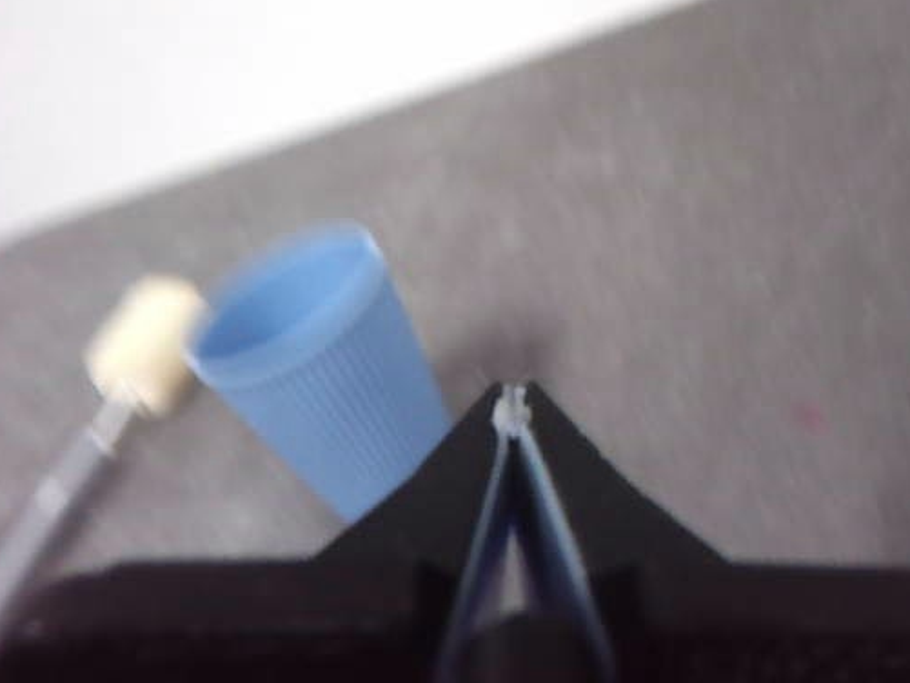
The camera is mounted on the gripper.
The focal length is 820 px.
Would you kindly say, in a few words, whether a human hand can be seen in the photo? No, none is visible.
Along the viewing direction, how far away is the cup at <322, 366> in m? I'd estimate 0.291 metres.
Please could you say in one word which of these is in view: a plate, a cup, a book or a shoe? Cup
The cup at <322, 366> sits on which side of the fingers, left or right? Going by the photo, left.
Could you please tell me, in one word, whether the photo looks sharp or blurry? Blurry
